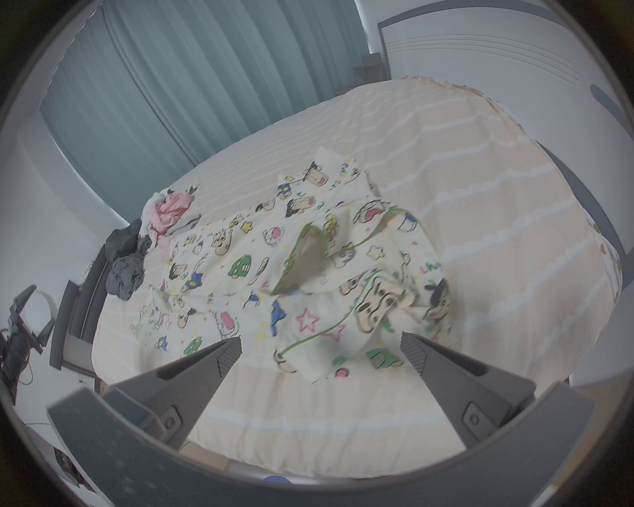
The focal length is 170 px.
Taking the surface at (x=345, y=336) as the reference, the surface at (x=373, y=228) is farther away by 0.090m.
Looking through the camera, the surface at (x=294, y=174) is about 0.405m away.
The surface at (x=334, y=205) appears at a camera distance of 0.229m.
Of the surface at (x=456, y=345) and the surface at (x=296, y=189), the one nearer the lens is the surface at (x=456, y=345).
